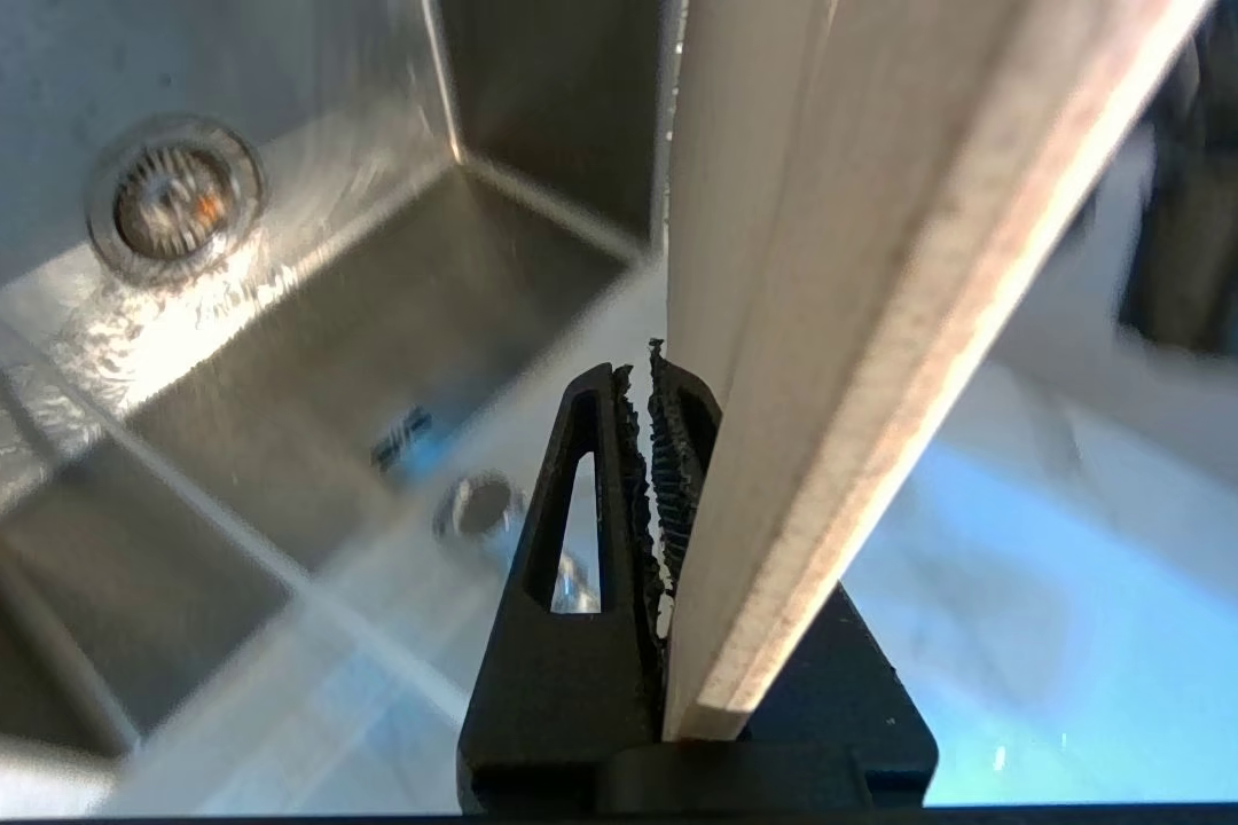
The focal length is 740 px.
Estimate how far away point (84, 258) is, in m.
0.455
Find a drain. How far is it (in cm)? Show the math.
Position in the image: (175, 196)
Opposite edges: (91, 239), (253, 155)
Span in the image = √((253 − 91)² + (239 − 155)²) = 182 px
True span ≈ 11.7 cm
Distance from the camera = focal length × true span ÷ span in the image = 740 × 11.7 ÷ 182 = 47.6 cm
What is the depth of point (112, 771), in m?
0.400
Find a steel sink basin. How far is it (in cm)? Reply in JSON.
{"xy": [89, 410], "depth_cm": 50.9}
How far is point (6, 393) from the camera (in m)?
0.460
